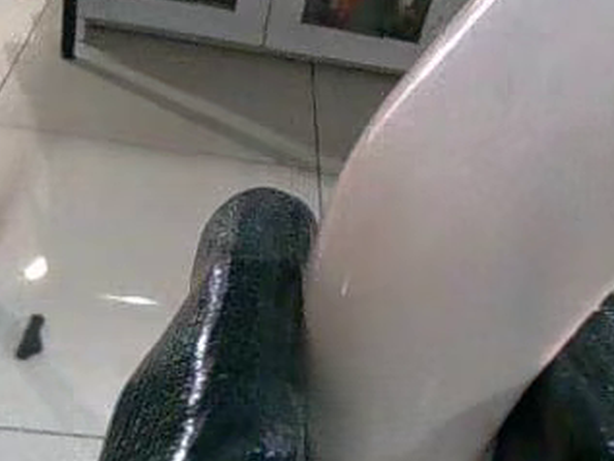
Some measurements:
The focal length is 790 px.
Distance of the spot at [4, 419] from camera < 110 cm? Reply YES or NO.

YES

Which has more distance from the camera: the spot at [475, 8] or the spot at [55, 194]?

spot at [55, 194]

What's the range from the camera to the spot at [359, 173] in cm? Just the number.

6.5

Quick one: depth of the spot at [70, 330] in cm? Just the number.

90.8

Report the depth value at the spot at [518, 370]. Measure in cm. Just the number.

6.3

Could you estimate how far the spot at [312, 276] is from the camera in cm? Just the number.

6.8

